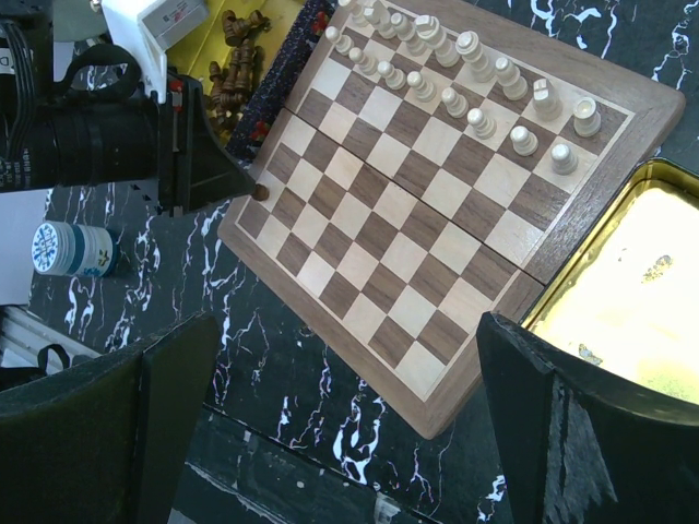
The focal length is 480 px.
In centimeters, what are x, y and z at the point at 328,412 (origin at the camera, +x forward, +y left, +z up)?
(42.4, 1.9, -13.5)

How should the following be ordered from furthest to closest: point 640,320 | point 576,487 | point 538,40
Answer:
point 538,40 → point 640,320 → point 576,487

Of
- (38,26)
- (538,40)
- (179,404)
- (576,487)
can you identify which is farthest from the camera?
(538,40)

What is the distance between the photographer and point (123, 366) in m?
0.096

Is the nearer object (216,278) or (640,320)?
(640,320)

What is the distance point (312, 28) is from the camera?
0.422 m

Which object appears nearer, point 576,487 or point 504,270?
point 576,487

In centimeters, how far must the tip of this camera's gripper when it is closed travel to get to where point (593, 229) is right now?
22.1

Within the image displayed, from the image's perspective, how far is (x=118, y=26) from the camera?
299 mm

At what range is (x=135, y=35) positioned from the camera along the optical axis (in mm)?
294

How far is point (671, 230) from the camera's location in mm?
291

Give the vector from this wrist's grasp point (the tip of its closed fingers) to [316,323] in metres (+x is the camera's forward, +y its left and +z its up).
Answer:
(0.259, 0.027, -0.034)

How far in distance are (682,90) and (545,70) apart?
8.7 centimetres

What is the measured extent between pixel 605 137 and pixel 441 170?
11.2cm

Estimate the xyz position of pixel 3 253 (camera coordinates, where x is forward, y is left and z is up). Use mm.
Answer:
(743, 531, 12)

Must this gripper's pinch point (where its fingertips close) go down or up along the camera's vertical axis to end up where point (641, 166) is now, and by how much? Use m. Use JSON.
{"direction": "up", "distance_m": 0.076}

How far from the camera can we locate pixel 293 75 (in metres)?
0.440

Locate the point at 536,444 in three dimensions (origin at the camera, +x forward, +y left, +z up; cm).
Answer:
(9.7, -3.9, -3.8)

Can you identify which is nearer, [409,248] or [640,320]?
[640,320]

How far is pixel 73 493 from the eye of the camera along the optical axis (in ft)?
0.257

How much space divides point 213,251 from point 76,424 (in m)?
0.453

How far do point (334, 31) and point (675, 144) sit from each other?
28.7 centimetres

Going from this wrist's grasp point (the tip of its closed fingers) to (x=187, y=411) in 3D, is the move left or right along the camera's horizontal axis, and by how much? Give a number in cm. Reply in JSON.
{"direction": "left", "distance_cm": 4.1}

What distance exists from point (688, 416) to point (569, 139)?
0.934 ft

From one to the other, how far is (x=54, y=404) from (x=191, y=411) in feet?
0.186

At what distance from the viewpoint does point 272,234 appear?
0.442 meters

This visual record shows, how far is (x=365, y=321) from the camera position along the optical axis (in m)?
0.382
